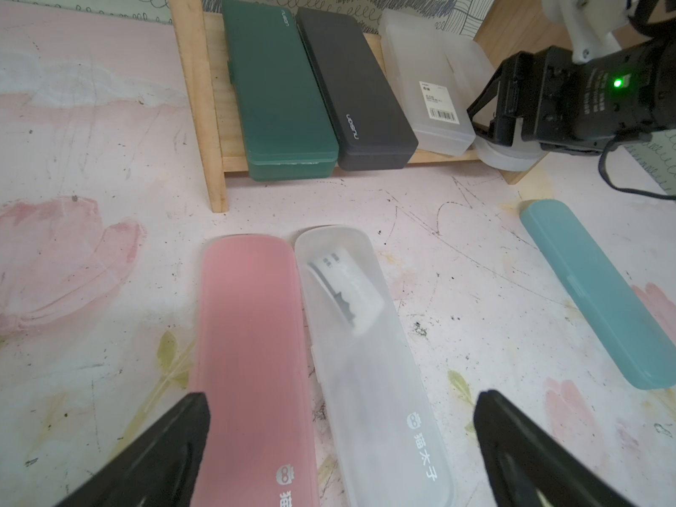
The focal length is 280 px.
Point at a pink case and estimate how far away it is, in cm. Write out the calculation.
Pixel: (258, 465)
Edge pixels: (195, 370), (306, 370)
Size in the image = 306 - 195 = 111 px
Actual size: about 7.4 cm
Depth = focal length * actual size / size in the image = 280 * 7.4 / 111 = 18.7 cm
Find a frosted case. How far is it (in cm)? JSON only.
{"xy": [393, 463], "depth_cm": 20.4}
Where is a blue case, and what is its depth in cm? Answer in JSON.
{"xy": [650, 361], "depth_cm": 28.4}
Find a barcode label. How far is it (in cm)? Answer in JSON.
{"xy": [441, 111], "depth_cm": 27.7}
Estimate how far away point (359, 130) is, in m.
0.233
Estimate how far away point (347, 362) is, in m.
0.232
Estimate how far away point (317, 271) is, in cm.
24.9
